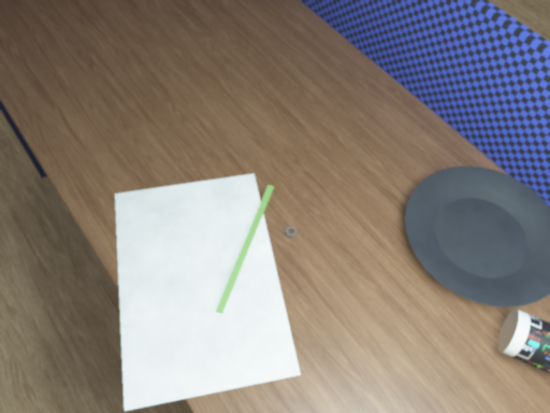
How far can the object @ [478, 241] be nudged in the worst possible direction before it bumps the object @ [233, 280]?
~0.224 m.
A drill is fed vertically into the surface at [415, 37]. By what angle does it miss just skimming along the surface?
~0 degrees.
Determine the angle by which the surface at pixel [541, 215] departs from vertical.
~69 degrees.
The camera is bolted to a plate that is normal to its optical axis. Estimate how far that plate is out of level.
~33 degrees.
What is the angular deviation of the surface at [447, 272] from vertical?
~70 degrees.
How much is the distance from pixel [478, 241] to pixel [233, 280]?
~0.404 m.
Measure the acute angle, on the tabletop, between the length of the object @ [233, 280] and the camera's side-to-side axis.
~72 degrees.
